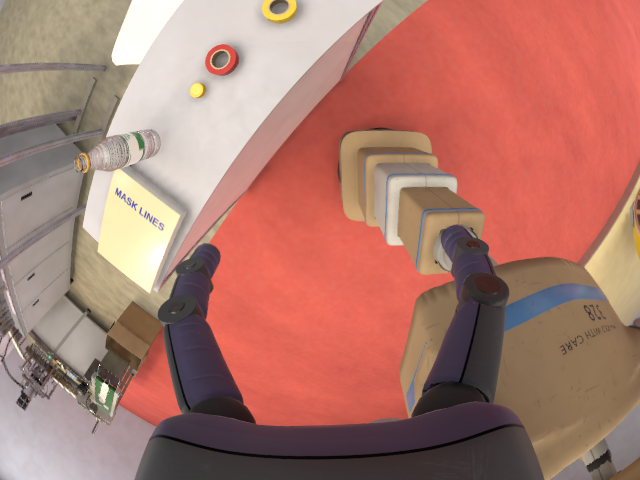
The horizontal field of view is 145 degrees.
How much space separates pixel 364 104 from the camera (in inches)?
51.33

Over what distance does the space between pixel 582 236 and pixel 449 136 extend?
2.074m

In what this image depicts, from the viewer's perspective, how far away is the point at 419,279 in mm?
1849

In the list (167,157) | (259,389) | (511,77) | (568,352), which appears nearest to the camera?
(568,352)

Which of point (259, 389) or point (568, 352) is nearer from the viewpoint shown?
point (568, 352)

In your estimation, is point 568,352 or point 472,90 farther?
point 472,90

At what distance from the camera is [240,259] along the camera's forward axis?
178.5cm

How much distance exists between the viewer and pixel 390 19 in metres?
1.043

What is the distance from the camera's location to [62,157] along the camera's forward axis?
42.59 inches

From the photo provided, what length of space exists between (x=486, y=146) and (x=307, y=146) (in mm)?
1197

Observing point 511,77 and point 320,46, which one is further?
point 511,77

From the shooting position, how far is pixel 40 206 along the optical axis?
97.9 centimetres

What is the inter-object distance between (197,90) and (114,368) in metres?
2.466

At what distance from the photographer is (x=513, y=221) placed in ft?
5.273

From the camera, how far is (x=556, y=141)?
127.9 cm

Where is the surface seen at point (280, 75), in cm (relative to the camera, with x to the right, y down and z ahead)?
(-7.2, -30.0, 39.1)

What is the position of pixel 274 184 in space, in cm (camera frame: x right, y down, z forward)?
(-28.3, -34.5, 153.3)

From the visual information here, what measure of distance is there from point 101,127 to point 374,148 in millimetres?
1951

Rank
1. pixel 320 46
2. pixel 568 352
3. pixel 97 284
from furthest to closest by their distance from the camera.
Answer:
pixel 97 284, pixel 320 46, pixel 568 352

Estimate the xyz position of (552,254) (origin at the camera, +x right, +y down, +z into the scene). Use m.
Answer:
(2.281, 0.142, 1.744)

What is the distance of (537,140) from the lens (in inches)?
51.23

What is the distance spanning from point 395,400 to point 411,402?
10.418ft

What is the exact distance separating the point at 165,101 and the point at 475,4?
190.0 cm
